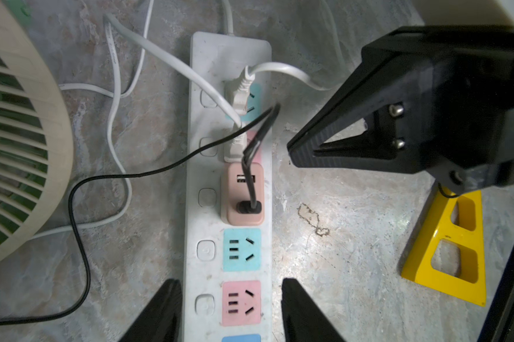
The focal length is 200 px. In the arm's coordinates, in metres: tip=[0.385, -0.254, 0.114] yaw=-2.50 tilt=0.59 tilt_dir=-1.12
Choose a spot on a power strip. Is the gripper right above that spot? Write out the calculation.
Power strip: pixel (227, 263)
Going straight down, the gripper lands at: (220, 248)
Error right in the picture: about 0.006 m
Error up in the picture: about -0.012 m
Picture right, in the arm's axes = (cos(yaw), sin(yaw)) = (cos(-2.50), sin(-2.50)) = (-0.801, -0.598)
Picture up, in the arm's axes = (-sin(yaw), cos(yaw)) = (0.598, -0.801)
Move = error right * picture right + error up * picture up = 0.006 * (-0.801, -0.598) + (-0.012) * (0.598, -0.801) = (-0.012, 0.006) m
Goal = tip + move = (0.385, -0.254) + (-0.012, 0.006) = (0.373, -0.248) m
Length of the move = sqrt((-0.012)^2 + 0.006^2) = 0.013 m
Lined up (within 0.02 m)? 0.013 < 0.02, so yes
